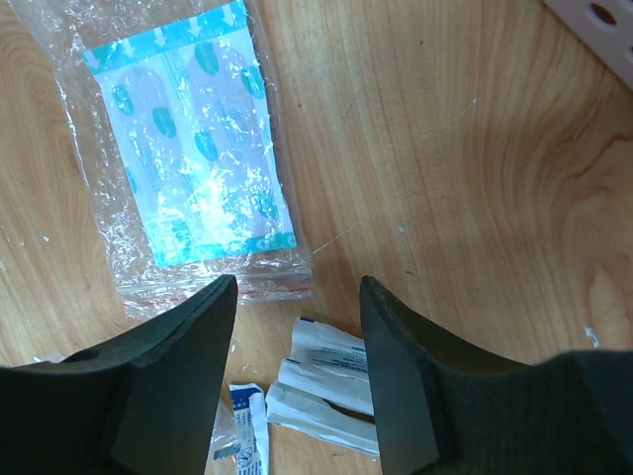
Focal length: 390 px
**Question:** Does the teal packet at (x=168, y=89) lie closer than 20 cm to the tips of the claw? Yes or no?
**Answer:** Yes.

